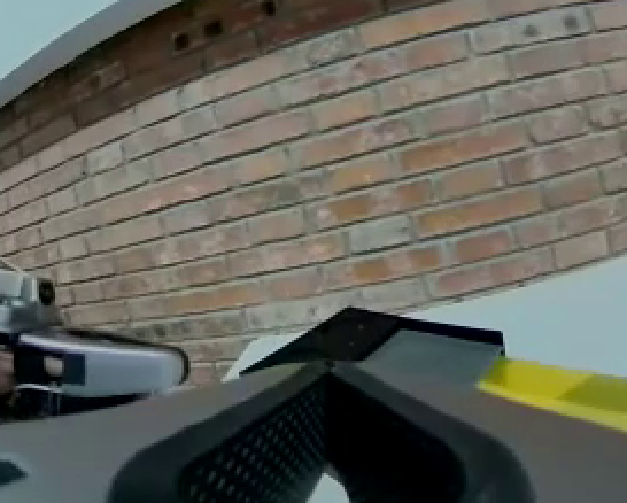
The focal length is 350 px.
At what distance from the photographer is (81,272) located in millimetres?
798

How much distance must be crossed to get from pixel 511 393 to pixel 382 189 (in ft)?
1.230

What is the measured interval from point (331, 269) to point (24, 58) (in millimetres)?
758

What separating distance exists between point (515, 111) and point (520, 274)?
0.294 metres

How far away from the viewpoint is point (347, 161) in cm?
59.0

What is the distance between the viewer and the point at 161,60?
609 mm

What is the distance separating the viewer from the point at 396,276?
62.9 centimetres

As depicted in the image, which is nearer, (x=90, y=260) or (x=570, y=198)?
(x=570, y=198)

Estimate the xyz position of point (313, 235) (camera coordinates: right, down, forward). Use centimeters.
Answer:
(0.0, -2.9, 64.1)

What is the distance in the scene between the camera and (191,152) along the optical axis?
0.649m

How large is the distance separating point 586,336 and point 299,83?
0.603 m

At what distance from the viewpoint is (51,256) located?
81.3cm

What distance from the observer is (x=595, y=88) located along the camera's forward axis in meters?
0.458

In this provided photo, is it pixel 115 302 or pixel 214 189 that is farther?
pixel 115 302

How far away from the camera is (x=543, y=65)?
1.543ft

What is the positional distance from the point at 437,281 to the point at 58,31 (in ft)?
2.806

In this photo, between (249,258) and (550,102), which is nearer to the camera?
(550,102)

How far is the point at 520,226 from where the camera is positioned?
556 mm

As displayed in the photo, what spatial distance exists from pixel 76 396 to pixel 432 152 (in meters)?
0.567

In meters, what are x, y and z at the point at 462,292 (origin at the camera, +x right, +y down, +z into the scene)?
(0.271, 0.082, 0.610)

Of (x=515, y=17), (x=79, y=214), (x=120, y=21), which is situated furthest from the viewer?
(x=79, y=214)

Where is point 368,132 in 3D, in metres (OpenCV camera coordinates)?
(0.095, -0.205, 0.568)

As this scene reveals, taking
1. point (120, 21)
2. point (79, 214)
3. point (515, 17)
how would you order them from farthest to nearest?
1. point (79, 214)
2. point (120, 21)
3. point (515, 17)
